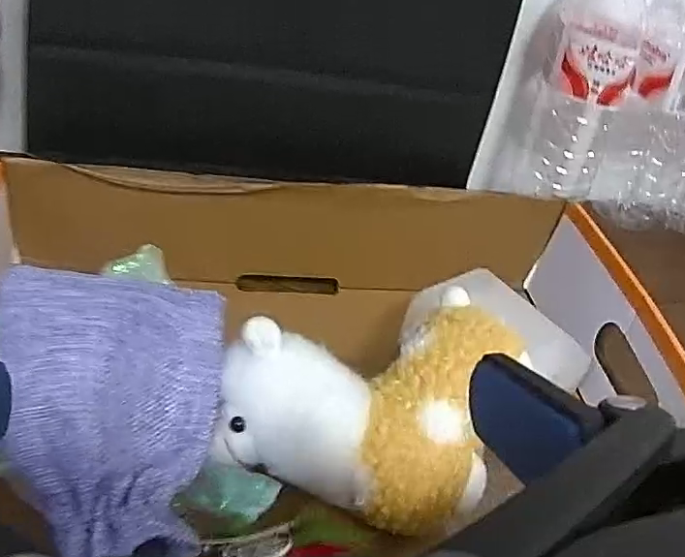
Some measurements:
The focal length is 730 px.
The spot at (316, 40) has a depth from the camera of 35.4 cm.
The z-distance from the camera to the spot at (295, 514) is 28.8 cm.
The distance from the camera to the spot at (103, 256) comes out to 38.7 cm.
The distance from the camera to the spot at (233, 517) comes out to 26.8 cm.
